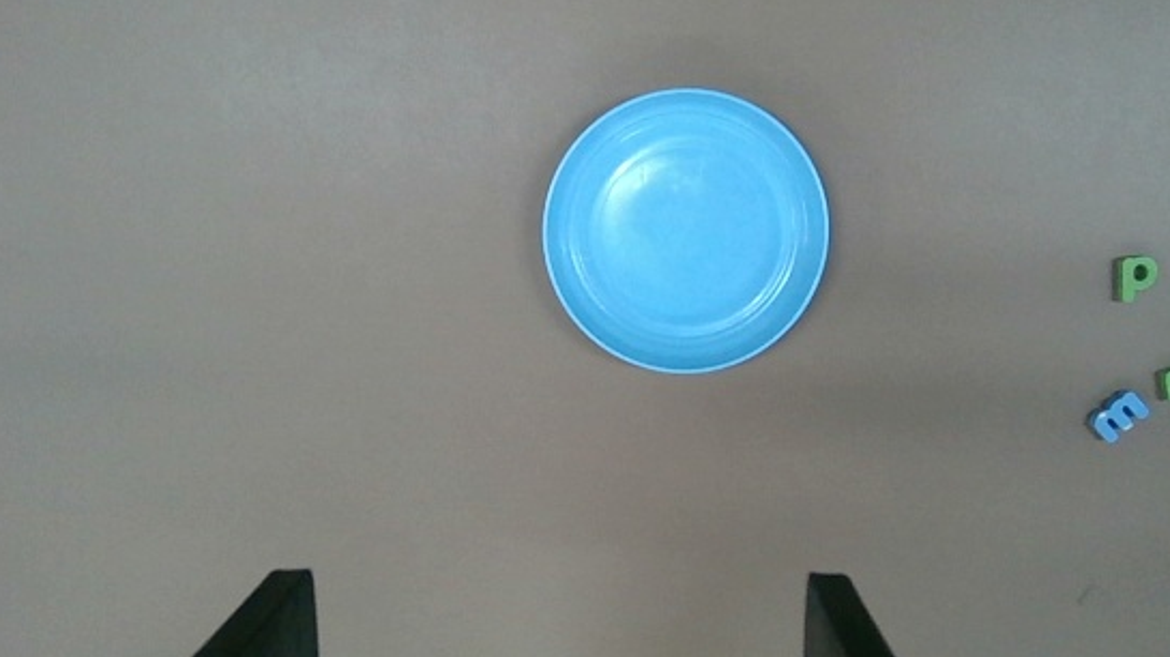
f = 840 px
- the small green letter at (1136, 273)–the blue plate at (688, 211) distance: 32.9 cm
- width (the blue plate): 20.0 cm
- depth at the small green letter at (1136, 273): 59.8 cm
